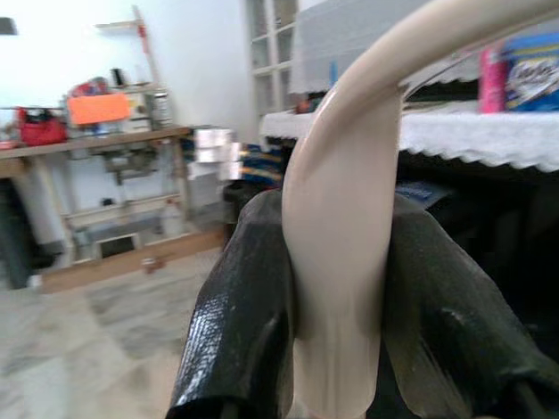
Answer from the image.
Can you tell how far pixel [313, 238] is from the camera (centimetres)? Format: JSON -> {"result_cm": 6.5}
What's the depth to pixel [365, 322] (centimetres)? Format: JSON -> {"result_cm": 7.5}
Compute the depth of pixel [413, 17] in camera coordinates. Use centimetres. Format: JSON -> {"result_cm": 6.7}
Depth reading at pixel [314, 402] (centimetres)? Format: JSON -> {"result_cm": 8.9}
please estimate depth for pixel [380, 316]
Use centimetres. Format: JSON -> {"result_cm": 7.5}
Give the depth of the dustpan @ [348, 218] relative to the camera. Use centimetres. Format: JSON -> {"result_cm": 6.3}
How far away from the viewer does pixel [341, 379] sit (centimetres)? Format: JSON -> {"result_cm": 8.3}
